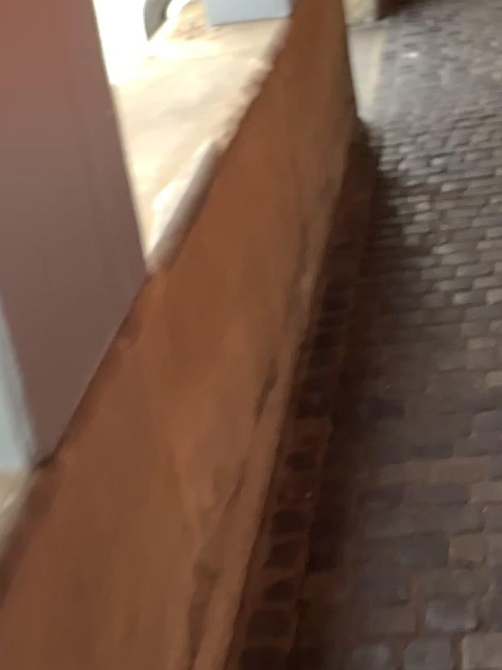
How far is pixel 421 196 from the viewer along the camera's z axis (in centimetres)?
422

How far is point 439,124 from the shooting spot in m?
4.79

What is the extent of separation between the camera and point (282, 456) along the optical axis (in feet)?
9.57

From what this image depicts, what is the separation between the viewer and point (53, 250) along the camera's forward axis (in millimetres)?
1707

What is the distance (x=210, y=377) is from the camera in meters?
2.43

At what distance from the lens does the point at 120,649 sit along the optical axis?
1.82 m

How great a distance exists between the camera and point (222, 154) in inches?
107

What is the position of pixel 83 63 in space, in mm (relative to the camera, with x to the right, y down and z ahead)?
(-246, -396, 1872)

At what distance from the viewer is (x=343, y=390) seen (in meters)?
3.17

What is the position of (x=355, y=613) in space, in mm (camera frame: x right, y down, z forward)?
(187, 494, 2405)

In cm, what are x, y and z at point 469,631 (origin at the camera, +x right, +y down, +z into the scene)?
(37, 50, 230)

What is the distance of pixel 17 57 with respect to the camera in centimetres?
159
